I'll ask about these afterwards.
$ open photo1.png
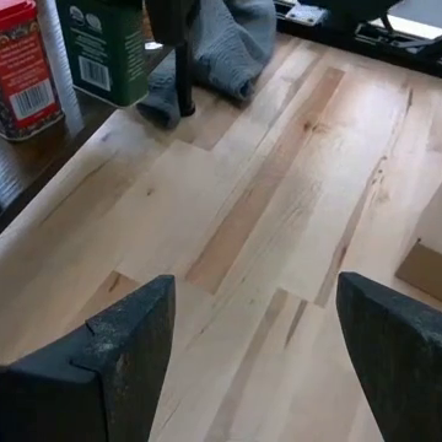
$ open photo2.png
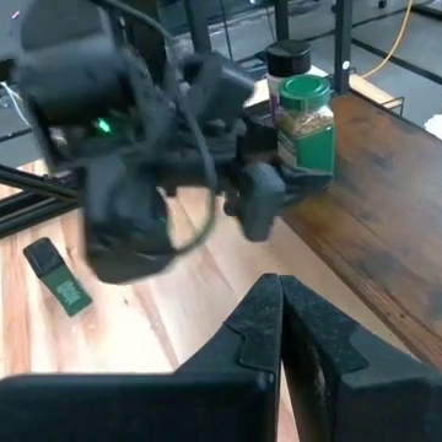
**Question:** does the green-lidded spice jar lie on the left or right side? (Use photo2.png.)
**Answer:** right

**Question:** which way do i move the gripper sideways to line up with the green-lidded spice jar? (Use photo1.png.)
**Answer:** left

